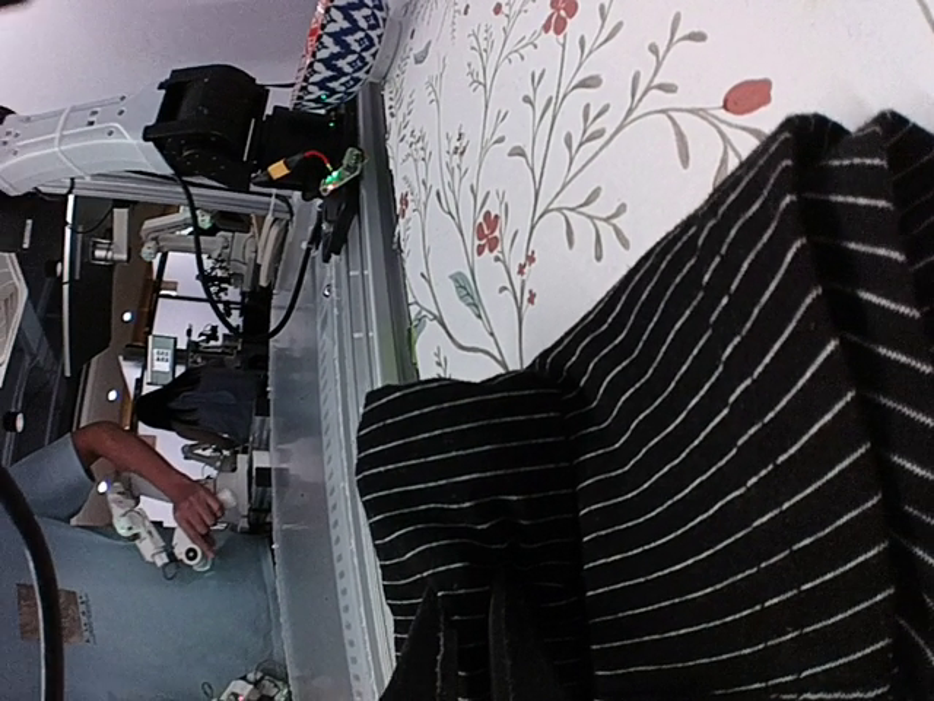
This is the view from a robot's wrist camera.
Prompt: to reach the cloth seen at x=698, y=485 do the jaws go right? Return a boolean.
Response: true

